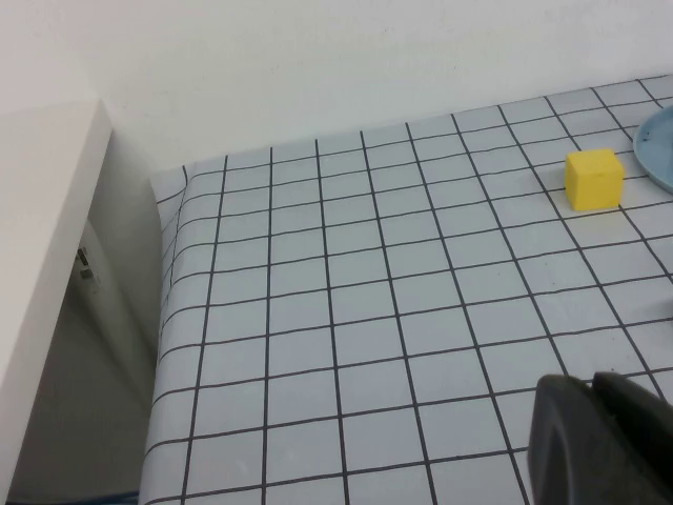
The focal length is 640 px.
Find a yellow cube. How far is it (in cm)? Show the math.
Location: (594, 173)
Edge pixels: (594, 150), (594, 208)
Span in the image = 208 - 150 = 58 px
Real span ~ 4.8 cm
Depth = focal length * real span / span in the image = 640 * 4.8 / 58 = 53.0 cm
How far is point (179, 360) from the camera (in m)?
0.48
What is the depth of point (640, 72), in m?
0.69
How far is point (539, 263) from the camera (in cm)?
50.2
